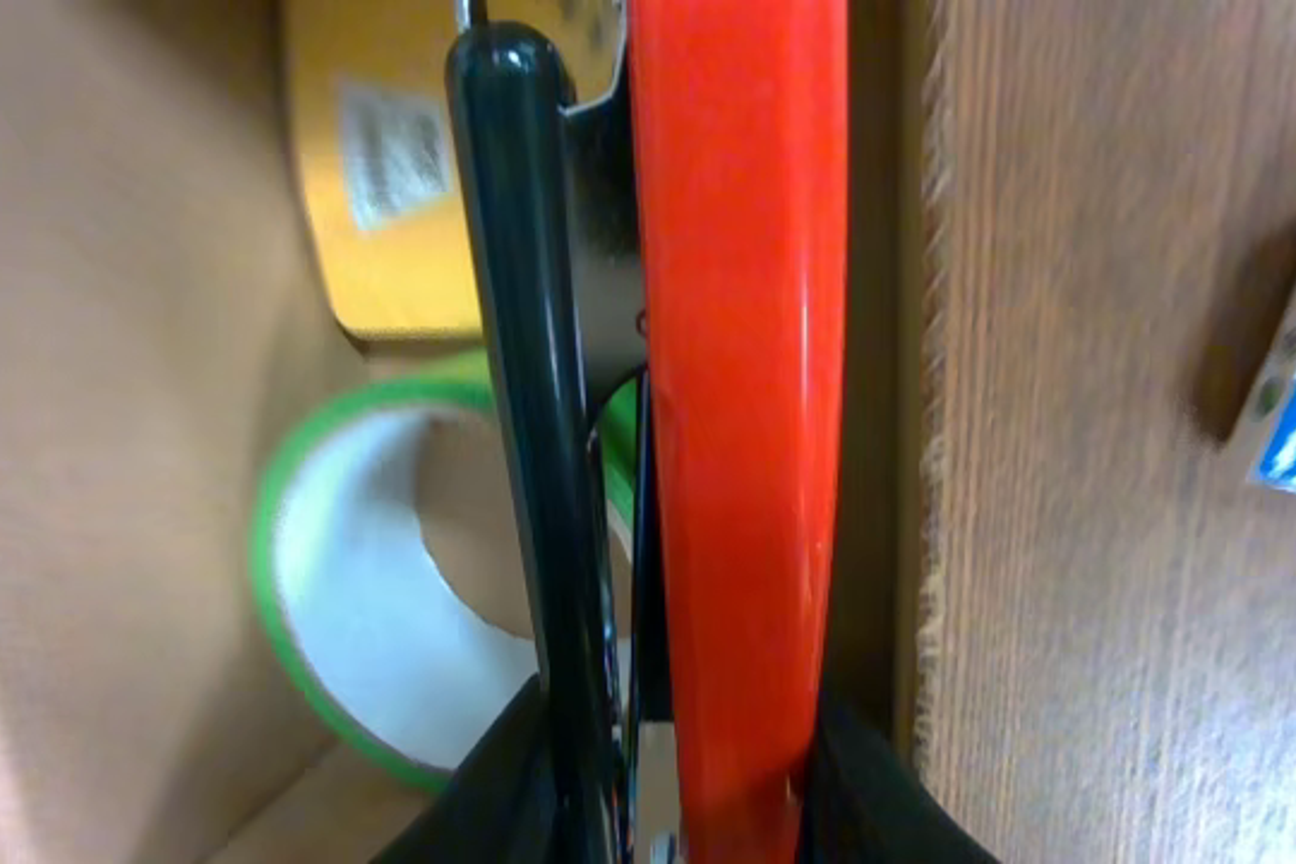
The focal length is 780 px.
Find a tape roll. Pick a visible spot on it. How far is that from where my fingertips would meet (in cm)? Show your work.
Where the fingertips would meet: pixel (681, 709), depth ≈ 9.5 cm
Tape roll: pixel (409, 670), depth ≈ 17.3 cm
Ahead = object depth - fingertip depth = 17.3 - 9.5 = 7.8 cm
Right of the fingertips ≈ -6.2 cm
Down from the fingertips ≈ 1.9 cm
Straight-line distance = √(ahead² + right² + down²) = √(7.8² + (-6.2)² + 1.9²) = 10.1 cm
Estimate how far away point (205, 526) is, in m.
0.150
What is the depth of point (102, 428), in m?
0.130
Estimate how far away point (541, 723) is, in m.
0.076
